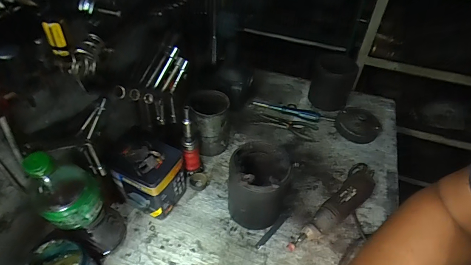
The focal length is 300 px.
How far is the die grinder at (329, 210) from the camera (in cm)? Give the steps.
Edges: (363, 164), (290, 251)
True size across the view ≈ 23.2 cm
Size in pixels = √((363 - 290)² + (251 - 164)²) = 114 px
Depth = focal length × true size / size in pixels = 300 × 23.2 / 114 = 61.1 cm
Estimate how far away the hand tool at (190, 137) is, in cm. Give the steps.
Edges: (184, 106), (194, 172)
True size across the view ≈ 14.1 cm
Size in pixels = √((194 - 184)² + (172 - 106)²) = 67 px
Depth = focal length × true size / size in pixels = 300 × 14.1 / 67 = 63.1 cm
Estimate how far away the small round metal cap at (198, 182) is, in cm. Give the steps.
Edges: (188, 181), (208, 181)
True size across the view ≈ 4.2 cm
Size in pixels = 208 - 188 = 20 px
Depth = focal length × true size / size in pixels = 300 × 4.2 / 20 = 63.0 cm
